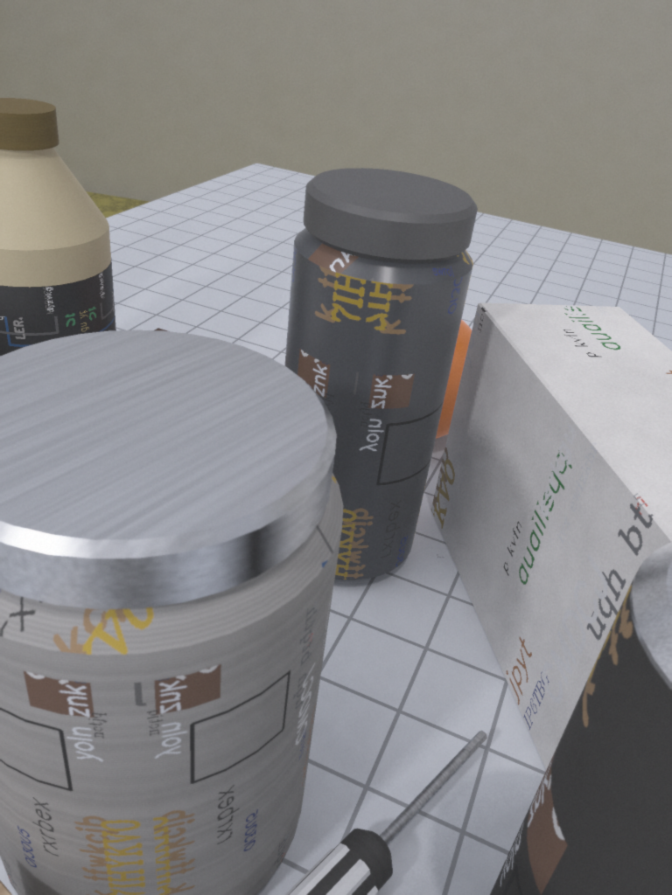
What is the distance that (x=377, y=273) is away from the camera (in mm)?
224

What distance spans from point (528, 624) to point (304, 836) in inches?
3.84

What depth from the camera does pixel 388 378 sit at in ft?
0.79

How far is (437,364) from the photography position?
24.9cm

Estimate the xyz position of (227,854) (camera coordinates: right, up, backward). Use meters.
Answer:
(-0.025, -0.093, -0.168)

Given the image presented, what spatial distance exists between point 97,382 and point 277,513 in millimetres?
53

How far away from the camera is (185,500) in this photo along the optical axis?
0.12 m

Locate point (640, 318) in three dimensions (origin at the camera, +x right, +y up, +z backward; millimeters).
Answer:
(237, 101, -575)

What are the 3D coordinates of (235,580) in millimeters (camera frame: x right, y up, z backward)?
(-17, -23, -125)

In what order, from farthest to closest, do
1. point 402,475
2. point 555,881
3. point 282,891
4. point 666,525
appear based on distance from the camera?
point 402,475
point 282,891
point 666,525
point 555,881

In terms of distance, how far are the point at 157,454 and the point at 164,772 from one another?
61 mm

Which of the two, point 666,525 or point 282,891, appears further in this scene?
point 282,891

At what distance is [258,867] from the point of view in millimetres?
184

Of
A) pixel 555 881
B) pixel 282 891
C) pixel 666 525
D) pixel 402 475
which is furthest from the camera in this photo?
pixel 402 475

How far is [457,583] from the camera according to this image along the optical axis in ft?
1.00

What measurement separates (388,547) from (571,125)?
2990mm

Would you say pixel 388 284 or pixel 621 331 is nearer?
pixel 388 284

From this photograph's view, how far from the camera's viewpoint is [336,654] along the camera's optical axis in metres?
0.27

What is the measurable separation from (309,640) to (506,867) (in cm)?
7.4

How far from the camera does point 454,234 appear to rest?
0.23 meters

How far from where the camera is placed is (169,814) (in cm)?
14.9

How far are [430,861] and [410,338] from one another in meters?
0.15
